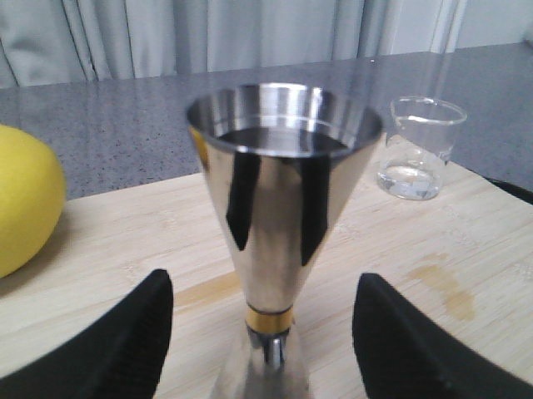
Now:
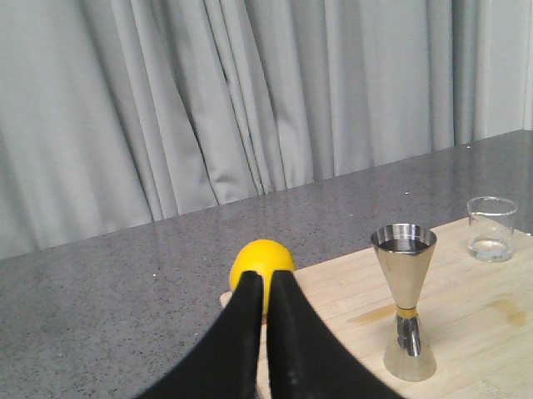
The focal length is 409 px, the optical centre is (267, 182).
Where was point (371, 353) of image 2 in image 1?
[187, 385]
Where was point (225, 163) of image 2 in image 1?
[25, 17]
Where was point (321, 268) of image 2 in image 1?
[139, 195]
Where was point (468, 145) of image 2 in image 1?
[372, 59]
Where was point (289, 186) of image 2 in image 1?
[138, 75]
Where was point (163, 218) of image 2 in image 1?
out of view
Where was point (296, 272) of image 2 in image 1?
[89, 198]
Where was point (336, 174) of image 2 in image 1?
[210, 70]
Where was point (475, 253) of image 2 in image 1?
[388, 184]
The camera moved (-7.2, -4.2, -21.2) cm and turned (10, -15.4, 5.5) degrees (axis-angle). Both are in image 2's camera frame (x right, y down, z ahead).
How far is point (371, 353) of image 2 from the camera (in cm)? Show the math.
Same point in image 1: (187, 385)
Lens distortion: small
Without the rotation = (187, 385) rotated by (-10, 15.4, -5.5) degrees = (321, 483)
Disparity in y = 483 - 353 = 130 px
Pixels from centre = 483 - 182 = 301 px
Depth = (focal length * move down - pixels from centre * move ahead) / disparity = (409 * (-4.2) - 301 * (-21.2)) / 130 = (-1717.8 - (-6381.2)) / 130 = 4663.4 / 130 = 35.9 cm
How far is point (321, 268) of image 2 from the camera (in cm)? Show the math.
Same point in image 1: (139, 195)
Lens distortion: small
Without the rotation = (139, 195) rotated by (-10, 15.4, -5.5) degrees = (257, 273)
Disparity in x = 257 - 321 = -64 px
Pixels from centre = 257 - 267 = -10 px
Depth = (focal length * move right - pixels from centre * move ahead) / disparity = (409 * (-7.2) - (-10) * (-21.2)) / (-64) = (-2944.8 - 212) / (-64) = -3156.8 / (-64) = 49.3 cm
